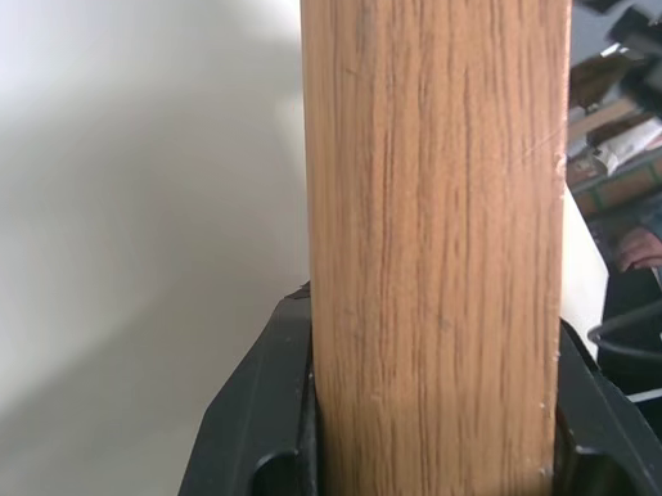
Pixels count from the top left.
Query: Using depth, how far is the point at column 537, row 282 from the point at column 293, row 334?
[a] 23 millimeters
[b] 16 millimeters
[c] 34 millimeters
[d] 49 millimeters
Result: c
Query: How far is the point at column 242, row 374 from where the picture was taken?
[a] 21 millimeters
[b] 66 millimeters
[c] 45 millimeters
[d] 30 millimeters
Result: b
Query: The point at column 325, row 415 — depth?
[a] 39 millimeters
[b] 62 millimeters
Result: b
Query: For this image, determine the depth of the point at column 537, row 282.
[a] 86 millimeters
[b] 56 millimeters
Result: b
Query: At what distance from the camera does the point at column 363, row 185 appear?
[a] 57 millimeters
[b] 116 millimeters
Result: a
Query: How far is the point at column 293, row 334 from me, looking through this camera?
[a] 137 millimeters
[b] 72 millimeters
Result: b
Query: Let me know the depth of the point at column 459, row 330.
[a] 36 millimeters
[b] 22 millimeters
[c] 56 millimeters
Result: c
